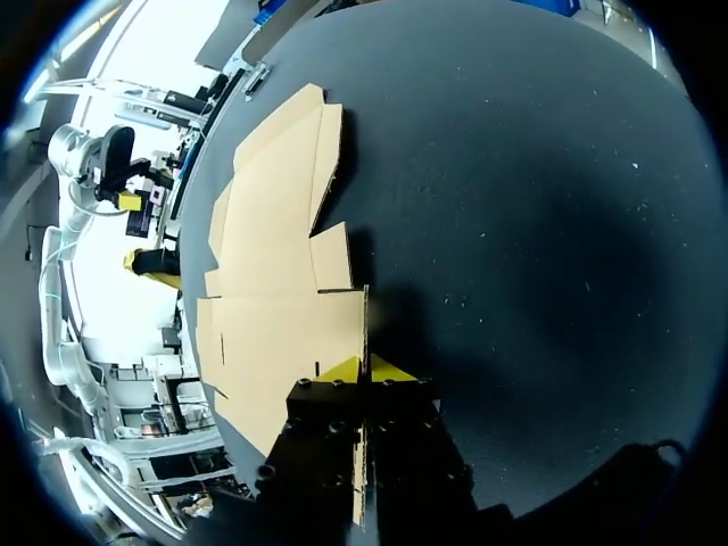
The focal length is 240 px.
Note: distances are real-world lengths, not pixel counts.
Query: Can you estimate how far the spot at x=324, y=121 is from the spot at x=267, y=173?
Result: 8.7 cm.
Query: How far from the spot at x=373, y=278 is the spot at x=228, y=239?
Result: 22.8 cm.
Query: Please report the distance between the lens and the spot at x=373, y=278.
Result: 13.4 cm.
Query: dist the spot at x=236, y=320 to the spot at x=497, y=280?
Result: 23.9 cm.
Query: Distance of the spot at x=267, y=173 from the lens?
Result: 22.1 cm.
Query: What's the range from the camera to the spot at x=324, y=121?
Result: 17.2 cm.
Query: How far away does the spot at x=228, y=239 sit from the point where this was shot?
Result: 26.7 cm.
